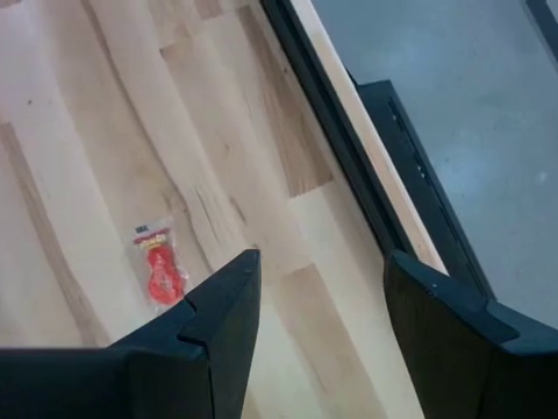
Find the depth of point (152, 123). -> 31.5cm
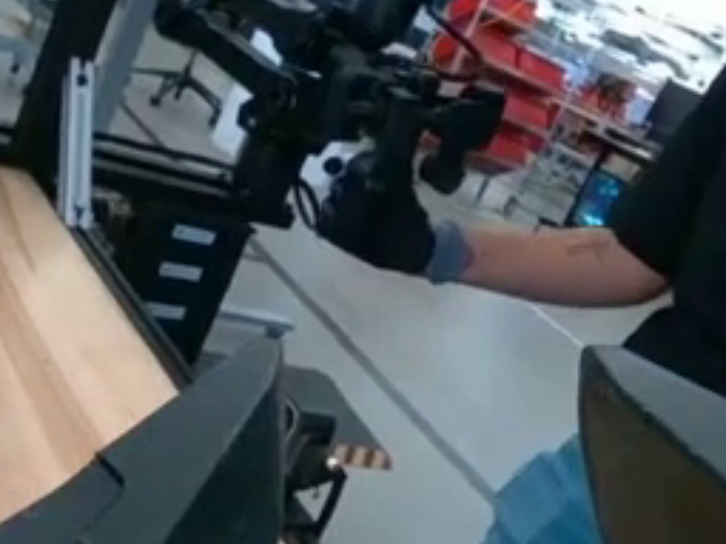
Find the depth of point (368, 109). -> 84.1cm
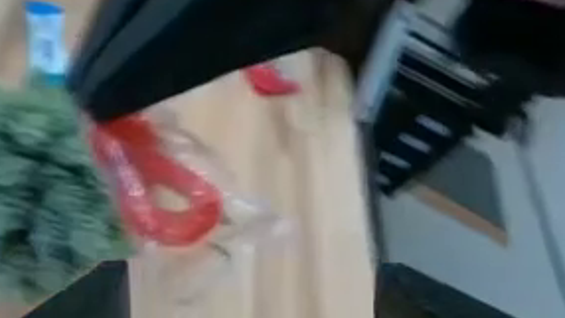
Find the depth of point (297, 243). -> 60.0cm
